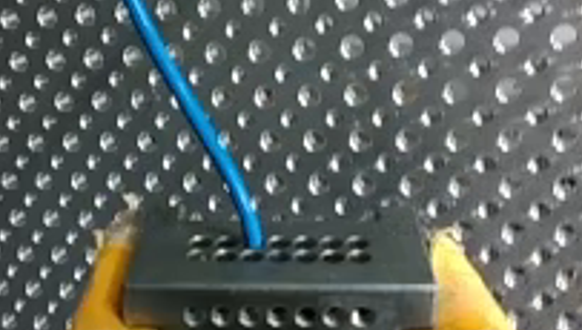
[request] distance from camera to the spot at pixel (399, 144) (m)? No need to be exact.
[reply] Approx. 0.36 m
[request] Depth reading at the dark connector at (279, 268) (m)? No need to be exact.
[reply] Approx. 0.12 m
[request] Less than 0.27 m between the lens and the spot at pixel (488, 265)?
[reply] No
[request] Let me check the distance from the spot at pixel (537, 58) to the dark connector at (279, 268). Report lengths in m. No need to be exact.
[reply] Approx. 0.24 m
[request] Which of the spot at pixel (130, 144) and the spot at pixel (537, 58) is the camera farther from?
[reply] The spot at pixel (130, 144)
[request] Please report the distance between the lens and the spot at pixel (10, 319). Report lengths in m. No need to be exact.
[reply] Approx. 0.46 m
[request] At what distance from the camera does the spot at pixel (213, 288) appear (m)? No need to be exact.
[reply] Approx. 0.11 m
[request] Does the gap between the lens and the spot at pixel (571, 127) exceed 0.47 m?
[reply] No
